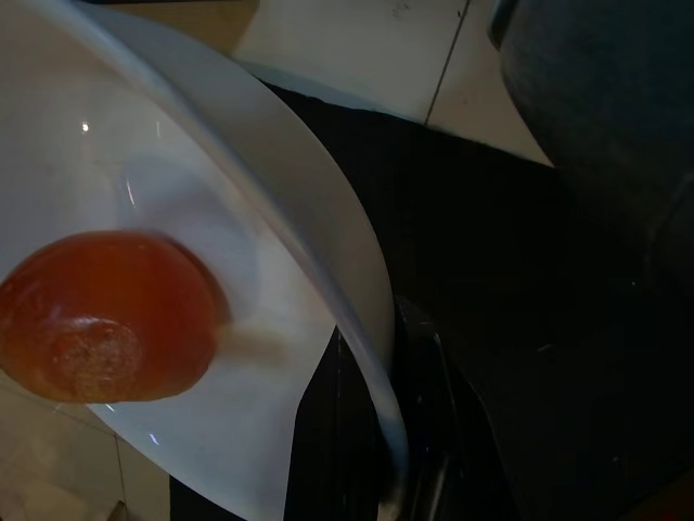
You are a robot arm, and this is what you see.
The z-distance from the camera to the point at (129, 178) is 12.6 centimetres.
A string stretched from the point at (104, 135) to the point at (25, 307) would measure 4.9 centimetres.
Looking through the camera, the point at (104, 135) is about 11.9 centimetres away.
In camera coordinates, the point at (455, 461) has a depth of 6.2 centimetres.
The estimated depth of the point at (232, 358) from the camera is 14.9 centimetres.
